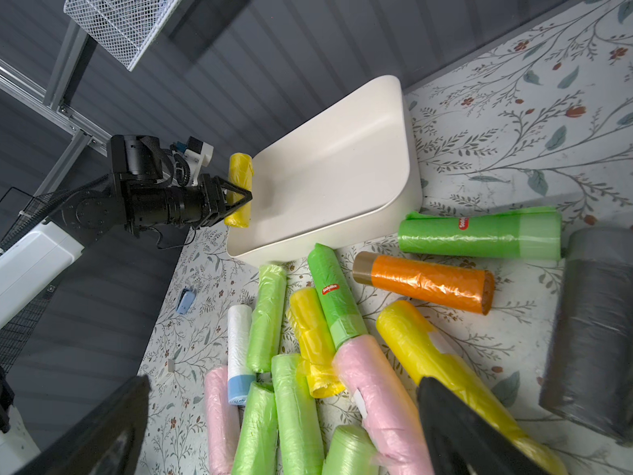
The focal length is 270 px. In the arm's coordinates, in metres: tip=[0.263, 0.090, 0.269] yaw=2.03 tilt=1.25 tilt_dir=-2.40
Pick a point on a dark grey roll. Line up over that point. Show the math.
Dark grey roll: at (589, 392)
Spot straight below the gripper: (467, 445)
Error right in the image ≈ 0.096 m
Error up in the image ≈ 0.023 m
Image right, in the arm's axes = (cos(yaw), sin(yaw)) = (cos(2.03), sin(2.03)) = (-0.443, 0.896)
Image up, in the arm's axes = (-sin(yaw), cos(yaw)) = (-0.896, -0.443)
Move = error right * image right + error up * image up = 0.096 * (-0.443, 0.896) + 0.023 * (-0.896, -0.443) = (-0.063, 0.076) m
Target = tip + move = (0.263, 0.090) + (-0.063, 0.076) = (0.200, 0.166) m
Distance to move = sqrt((-0.063)^2 + 0.076^2) = 0.099 m
Already lined up (within 0.02 m)? 0.099 >= 0.02, so no
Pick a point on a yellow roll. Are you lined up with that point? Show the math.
Yellow roll: at (304, 314)
Spot straight below the gripper: (467, 445)
Error right in the image ≈ -0.140 m
Error up in the image ≈ 0.141 m
Image right, in the arm's axes = (cos(yaw), sin(yaw)) = (cos(2.03), sin(2.03)) = (-0.443, 0.896)
Image up, in the arm's axes = (-sin(yaw), cos(yaw)) = (-0.896, -0.443)
Move = error right * image right + error up * image up = -0.140 * (-0.443, 0.896) + 0.141 * (-0.896, -0.443) = (-0.064, -0.188) m
Target = tip + move = (0.263, 0.090) + (-0.064, -0.188) = (0.199, -0.098) m
Distance to move = sqrt((-0.064)^2 + (-0.188)^2) = 0.199 m
Lined up (within 0.02 m)? 0.199 >= 0.02, so no
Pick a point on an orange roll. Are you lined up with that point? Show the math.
Orange roll: at (460, 288)
Spot straight below the gripper: (467, 445)
Error right in the image ≈ 0.048 m (measured parallel to the ground, though from here the point appears left of the landing spot)
Error up in the image ≈ 0.115 m
Image right, in the arm's axes = (cos(yaw), sin(yaw)) = (cos(2.03), sin(2.03)) = (-0.443, 0.896)
Image up, in the arm's axes = (-sin(yaw), cos(yaw)) = (-0.896, -0.443)
Move = error right * image right + error up * image up = 0.048 * (-0.443, 0.896) + 0.115 * (-0.896, -0.443) = (-0.124, -0.008) m
Target = tip + move = (0.263, 0.090) + (-0.124, -0.008) = (0.139, 0.082) m
Distance to move = sqrt((-0.124)^2 + (-0.008)^2) = 0.124 m
Lined up (within 0.02 m)? 0.124 >= 0.02, so no
